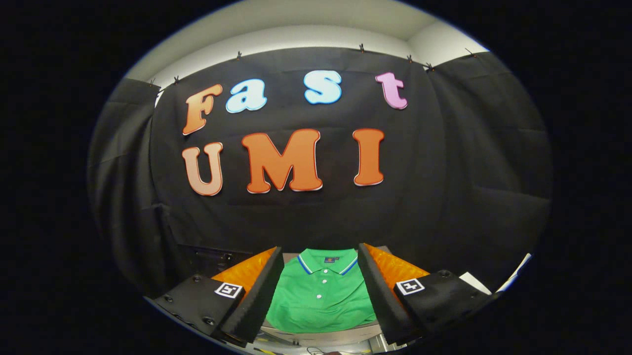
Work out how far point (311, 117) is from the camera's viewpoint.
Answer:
72.3 cm
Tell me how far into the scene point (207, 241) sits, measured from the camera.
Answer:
80.5 cm
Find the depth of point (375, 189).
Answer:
81.4 cm
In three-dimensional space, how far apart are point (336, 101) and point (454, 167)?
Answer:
87.0 cm
